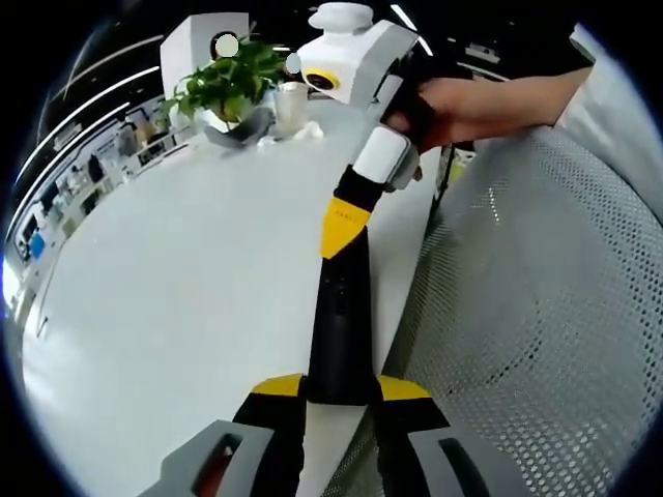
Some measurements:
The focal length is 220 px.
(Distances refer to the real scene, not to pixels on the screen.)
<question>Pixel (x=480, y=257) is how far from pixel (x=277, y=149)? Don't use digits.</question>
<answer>Forty-three centimetres</answer>
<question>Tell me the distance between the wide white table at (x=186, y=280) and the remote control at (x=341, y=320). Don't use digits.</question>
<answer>Sixteen centimetres</answer>
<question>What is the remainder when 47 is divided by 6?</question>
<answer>The remainder is 5.</answer>
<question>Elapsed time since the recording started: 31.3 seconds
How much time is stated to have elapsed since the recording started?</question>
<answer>31.3 seconds</answer>
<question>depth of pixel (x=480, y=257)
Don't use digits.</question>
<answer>Fifteen centimetres</answer>
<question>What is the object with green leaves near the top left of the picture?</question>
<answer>A potted plant</answer>
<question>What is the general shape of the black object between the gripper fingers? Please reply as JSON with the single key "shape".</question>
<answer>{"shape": "long rectangular bar"}</answer>
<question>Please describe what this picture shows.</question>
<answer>A fisheye view shows a gripper with yellow-tipped fingers at a long black object beside a white table, while a person's hand holds another white and black device with a yellow tip at the object's far end.</answer>
